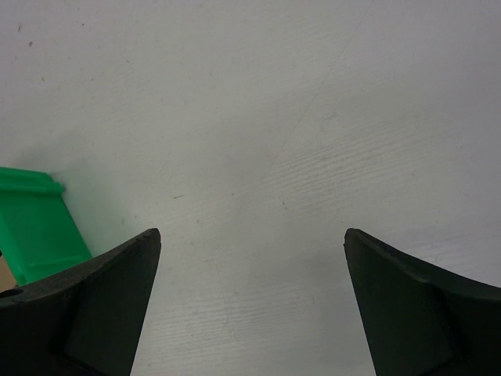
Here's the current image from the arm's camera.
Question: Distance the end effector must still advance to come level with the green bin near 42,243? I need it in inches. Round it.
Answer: It's 2 inches.

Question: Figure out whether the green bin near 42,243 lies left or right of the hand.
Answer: Left, as far as I can tell.

